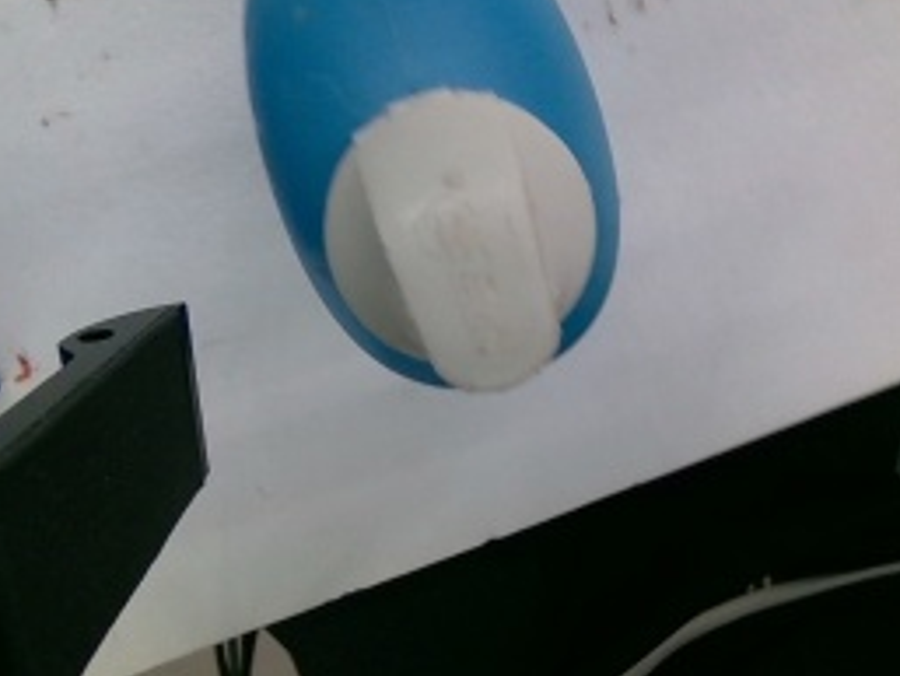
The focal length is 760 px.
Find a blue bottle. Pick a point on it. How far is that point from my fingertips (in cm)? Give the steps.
Where the fingertips would meet: pixel (548, 369), depth ≈ 11.4 cm
Blue bottle: pixel (425, 99), depth ≈ 9.2 cm
Forward = object depth - fingertip depth = 9.2 - 11.4 = -2.2 cm
Right of the fingertips ≈ -1.7 cm
Down from the fingertips ≈ -3.4 cm
Straight-line distance = √(forward² + right² + down²) = √((-2.2)² + (-1.7)² + (-3.4)²) = 4.4 cm
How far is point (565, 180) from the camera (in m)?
0.090
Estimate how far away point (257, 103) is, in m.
0.111
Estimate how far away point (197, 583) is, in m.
0.321
